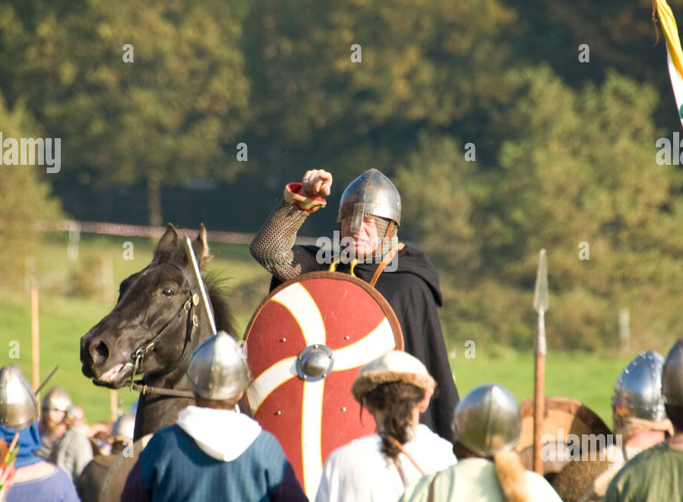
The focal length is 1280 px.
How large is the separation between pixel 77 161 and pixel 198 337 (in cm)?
2694

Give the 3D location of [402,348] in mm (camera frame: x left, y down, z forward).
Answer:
(-211, 341, 4447)

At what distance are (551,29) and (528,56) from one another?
83 centimetres

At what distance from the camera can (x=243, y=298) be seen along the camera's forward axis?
23.7m

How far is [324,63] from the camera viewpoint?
100ft

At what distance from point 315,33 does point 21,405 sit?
88.8 ft

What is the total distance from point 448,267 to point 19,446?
22.1m

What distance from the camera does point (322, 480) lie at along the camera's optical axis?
348cm

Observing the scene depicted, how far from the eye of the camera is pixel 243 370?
3.59 meters

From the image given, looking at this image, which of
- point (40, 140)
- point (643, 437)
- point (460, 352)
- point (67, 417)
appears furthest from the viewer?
point (40, 140)

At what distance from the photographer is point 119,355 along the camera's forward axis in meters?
4.66

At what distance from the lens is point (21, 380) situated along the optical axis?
426cm

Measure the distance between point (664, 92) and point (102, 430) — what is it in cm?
2076

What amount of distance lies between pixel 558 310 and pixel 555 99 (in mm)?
4739

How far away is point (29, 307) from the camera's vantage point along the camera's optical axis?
81.8 feet

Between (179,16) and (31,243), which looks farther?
(179,16)

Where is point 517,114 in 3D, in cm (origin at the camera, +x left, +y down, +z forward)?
(-378, -293, 2755)

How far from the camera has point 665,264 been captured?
2396 centimetres

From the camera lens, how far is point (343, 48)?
30021 mm

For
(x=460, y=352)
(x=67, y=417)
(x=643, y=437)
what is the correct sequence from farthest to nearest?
(x=460, y=352) → (x=67, y=417) → (x=643, y=437)

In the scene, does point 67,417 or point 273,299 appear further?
point 67,417

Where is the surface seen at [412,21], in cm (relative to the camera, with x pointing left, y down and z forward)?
(-165, -536, 3010)
